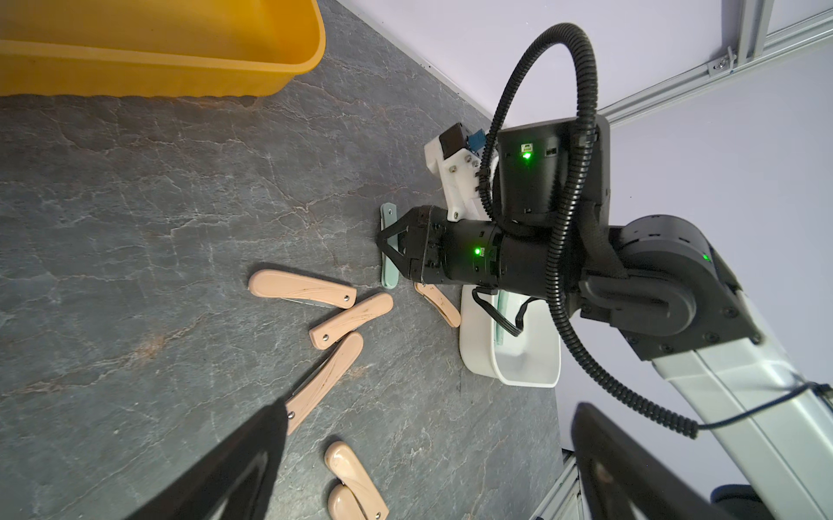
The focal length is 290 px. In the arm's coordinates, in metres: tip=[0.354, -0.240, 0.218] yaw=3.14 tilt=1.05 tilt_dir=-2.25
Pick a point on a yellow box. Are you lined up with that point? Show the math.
Yellow box: at (221, 60)
Spot straight below the gripper: (229, 378)
Offset right in the picture: about -0.053 m
Offset up in the picture: about 0.191 m
Picture right, in the arm's axes = (cos(yaw), sin(yaw)) = (cos(3.14), sin(3.14)) = (-1.000, 0.002)
Picture up, in the arm's axes = (-sin(yaw), cos(yaw)) = (-0.002, -1.000)
Move = offset right * picture right + offset up * picture up = -0.053 * (-1.000, 0.002) + 0.191 * (-0.002, -1.000) = (0.053, -0.191) m
Target = tip + move = (0.354, -0.240) + (0.053, -0.191) = (0.407, -0.431) m
Length of the move = sqrt(0.053^2 + (-0.191)^2) = 0.198 m
Lined up (within 0.02 m)? 0.198 >= 0.02, so no
